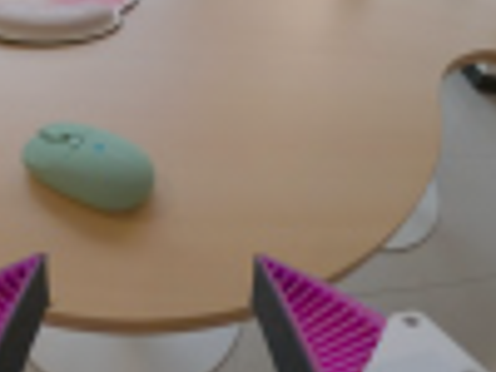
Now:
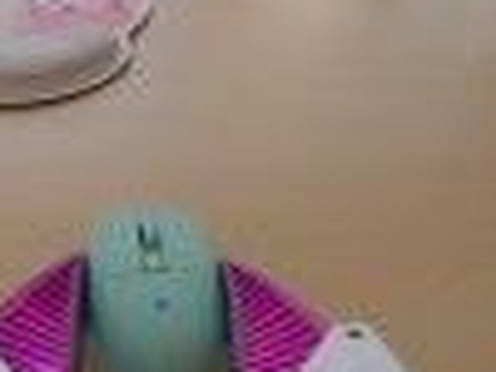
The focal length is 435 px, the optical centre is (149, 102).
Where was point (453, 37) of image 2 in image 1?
[375, 25]
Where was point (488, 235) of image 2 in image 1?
[362, 137]
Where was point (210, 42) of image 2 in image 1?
[175, 17]
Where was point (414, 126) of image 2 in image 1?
[313, 71]
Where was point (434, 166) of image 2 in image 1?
[322, 93]
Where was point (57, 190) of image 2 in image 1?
[67, 84]
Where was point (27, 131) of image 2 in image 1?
[51, 57]
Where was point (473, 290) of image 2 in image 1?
[341, 163]
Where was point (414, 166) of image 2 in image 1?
[305, 92]
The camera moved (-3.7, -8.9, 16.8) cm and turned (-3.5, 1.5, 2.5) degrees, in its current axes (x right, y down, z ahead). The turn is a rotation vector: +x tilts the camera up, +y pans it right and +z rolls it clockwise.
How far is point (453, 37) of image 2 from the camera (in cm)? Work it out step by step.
Match in image 1: (375, 25)
Lens distortion: too large to triangulate
Depth ~ 40.8 cm
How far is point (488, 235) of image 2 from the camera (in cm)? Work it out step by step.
Match in image 1: (362, 137)
Lens distortion: too large to triangulate
Depth ~ 21.4 cm
